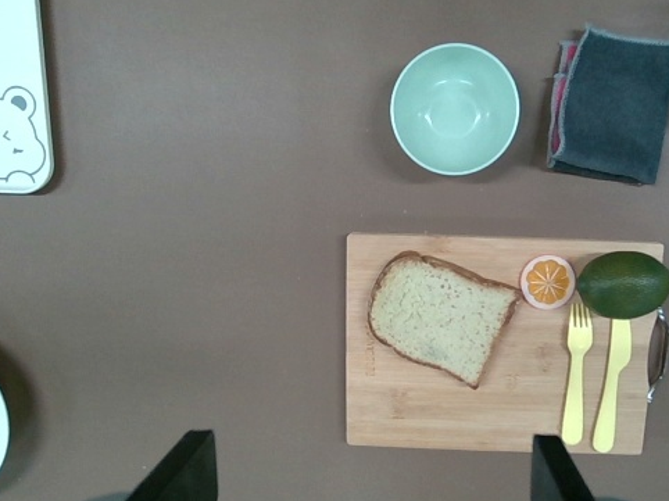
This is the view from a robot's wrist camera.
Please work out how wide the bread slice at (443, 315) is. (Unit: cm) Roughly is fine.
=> About 14cm
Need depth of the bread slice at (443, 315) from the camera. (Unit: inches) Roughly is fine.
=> About 22in
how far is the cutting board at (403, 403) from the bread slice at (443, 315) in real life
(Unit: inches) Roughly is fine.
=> About 4in
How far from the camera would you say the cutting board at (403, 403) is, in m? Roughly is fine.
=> About 0.59m
